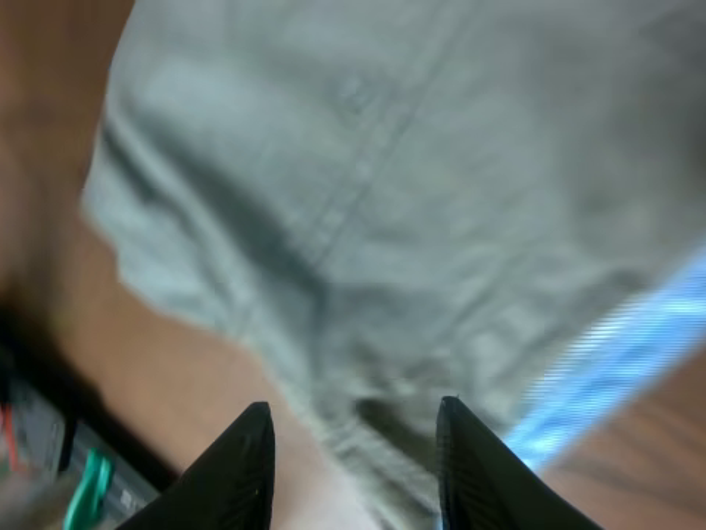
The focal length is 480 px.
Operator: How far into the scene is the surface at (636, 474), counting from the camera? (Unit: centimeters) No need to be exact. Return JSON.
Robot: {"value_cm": 21}
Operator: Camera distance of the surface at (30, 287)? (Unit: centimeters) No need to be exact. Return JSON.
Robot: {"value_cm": 38}
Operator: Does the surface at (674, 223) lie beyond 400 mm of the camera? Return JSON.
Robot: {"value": false}
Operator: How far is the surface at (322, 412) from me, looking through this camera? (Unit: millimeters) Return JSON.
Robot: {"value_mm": 275}
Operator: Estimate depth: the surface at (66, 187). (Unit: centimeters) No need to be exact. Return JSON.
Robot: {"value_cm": 34}
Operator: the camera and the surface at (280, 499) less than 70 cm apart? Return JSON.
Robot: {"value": true}
